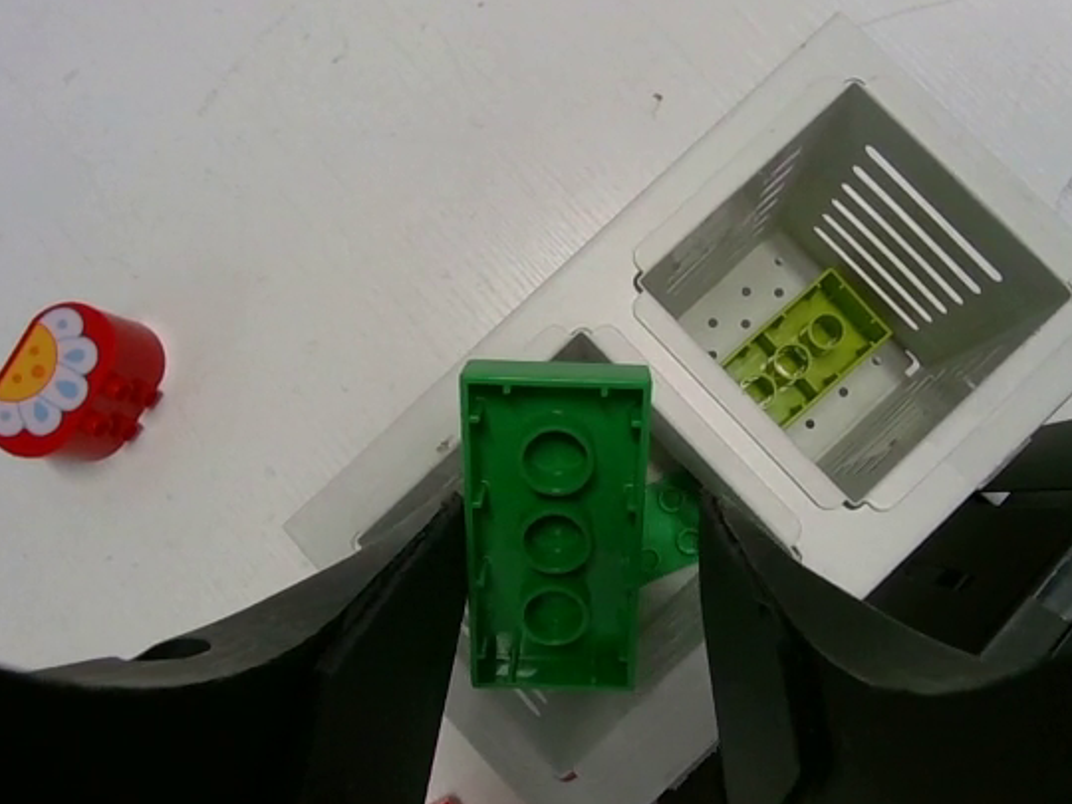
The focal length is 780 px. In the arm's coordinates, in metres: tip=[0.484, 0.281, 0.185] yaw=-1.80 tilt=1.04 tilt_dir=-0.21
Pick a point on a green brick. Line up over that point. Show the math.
Green brick: at (556, 433)
Where the gripper would land: (583, 511)
Gap right in the image ≈ -0.004 m
Gap up in the image ≈ 0.012 m
Image right, in the arm's axes = (cos(yaw), sin(yaw)) = (cos(-1.80), sin(-1.80)) = (-0.227, -0.974)
Image up, in the arm's axes = (-sin(yaw), cos(yaw)) = (0.974, -0.227)
Move = gap right × image right + gap up × image up = -0.004 × (-0.227, -0.974) + 0.012 × (0.974, -0.227) = (0.013, 0.001) m
Goal = tip + move = (0.484, 0.281) + (0.013, 0.001) = (0.497, 0.282) m
Length of the move = √(0.013² + 0.001²) = 0.013 m
Already lined up (within 0.02 m)? 0.013 < 0.02, so yes
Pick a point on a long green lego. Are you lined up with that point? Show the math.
Long green lego: at (824, 332)
Where the gripper would land: (583, 511)
Gap right in the image ≈ 0.077 m
Gap up in the image ≈ 0.069 m
Image right, in the arm's axes = (cos(yaw), sin(yaw)) = (cos(-1.80), sin(-1.80)) = (-0.227, -0.974)
Image up, in the arm's axes = (-sin(yaw), cos(yaw)) = (0.974, -0.227)
Move = gap right × image right + gap up × image up = 0.077 × (-0.227, -0.974) + 0.069 × (0.974, -0.227) = (0.050, -0.091) m
Goal = tip + move = (0.484, 0.281) + (0.050, -0.091) = (0.534, 0.190) m
Length of the move = √(0.050² + (-0.091)²) = 0.104 m
Lined up (within 0.02 m)? 0.104 ≥ 0.02, so no
